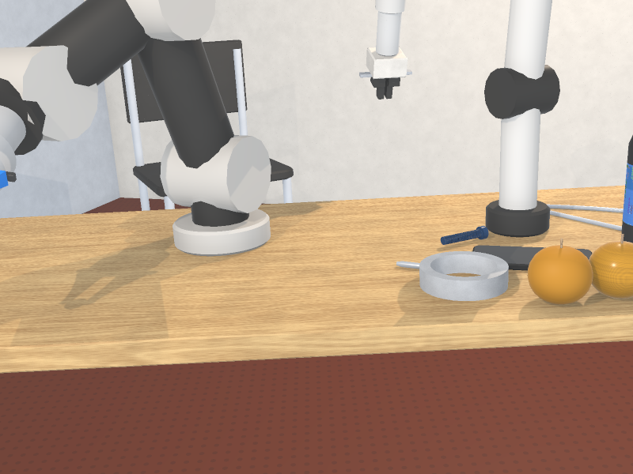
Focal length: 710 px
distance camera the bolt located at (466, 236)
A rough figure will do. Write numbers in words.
ninety-seven centimetres

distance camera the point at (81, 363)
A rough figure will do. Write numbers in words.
seventy-four centimetres

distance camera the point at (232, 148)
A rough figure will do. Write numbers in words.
ninety-four centimetres

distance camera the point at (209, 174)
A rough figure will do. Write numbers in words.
ninety-five centimetres

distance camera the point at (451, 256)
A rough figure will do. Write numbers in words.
eighty-six centimetres

